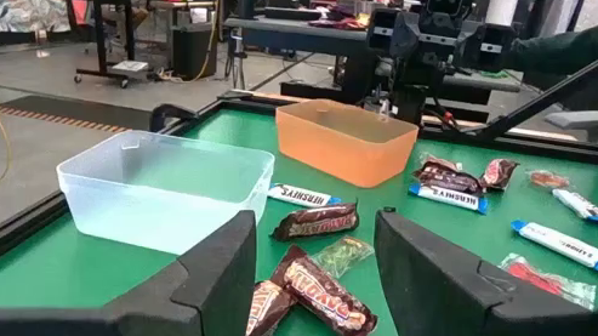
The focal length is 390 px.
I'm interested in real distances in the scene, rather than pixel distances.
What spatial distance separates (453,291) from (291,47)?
104.3 centimetres

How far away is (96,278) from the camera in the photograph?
1.043 feet

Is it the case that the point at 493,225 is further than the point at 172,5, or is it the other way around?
the point at 172,5

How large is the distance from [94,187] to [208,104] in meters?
0.431

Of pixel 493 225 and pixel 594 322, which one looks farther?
pixel 493 225

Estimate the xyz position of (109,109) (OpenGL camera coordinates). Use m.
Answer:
(-1.624, 0.498, -3.271)

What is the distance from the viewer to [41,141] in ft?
8.418

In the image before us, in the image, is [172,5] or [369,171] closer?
[369,171]

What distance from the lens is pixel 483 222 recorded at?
46.4cm

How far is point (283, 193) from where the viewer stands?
47.0 centimetres

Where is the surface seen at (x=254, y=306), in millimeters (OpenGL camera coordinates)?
(-32, -97, -277)

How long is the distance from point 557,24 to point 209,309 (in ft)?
20.581

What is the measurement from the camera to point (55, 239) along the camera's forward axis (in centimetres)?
35.6

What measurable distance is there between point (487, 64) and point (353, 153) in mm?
223

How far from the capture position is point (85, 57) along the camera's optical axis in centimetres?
479.8

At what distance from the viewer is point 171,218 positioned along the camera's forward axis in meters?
0.336

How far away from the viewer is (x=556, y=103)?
728 millimetres

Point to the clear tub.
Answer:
[167, 183]
